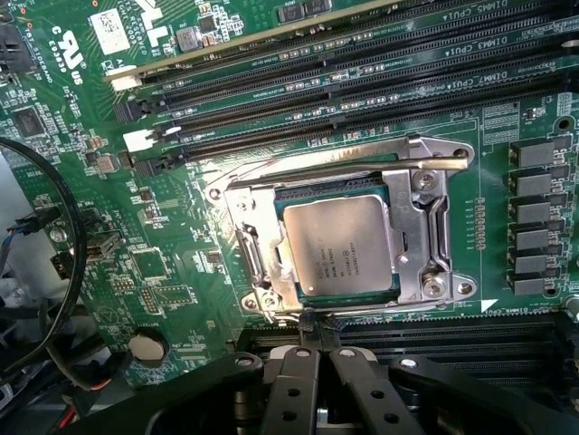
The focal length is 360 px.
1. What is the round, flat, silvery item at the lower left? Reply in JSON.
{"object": "coin cell battery"}
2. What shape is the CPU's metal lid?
It is roughly square.
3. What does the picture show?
A black robotic gripper is positioned over a green computer motherboard with a processor seated in a metal-framed socket and memory slots on either side.
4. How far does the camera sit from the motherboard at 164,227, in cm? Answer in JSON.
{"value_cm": 16.1}
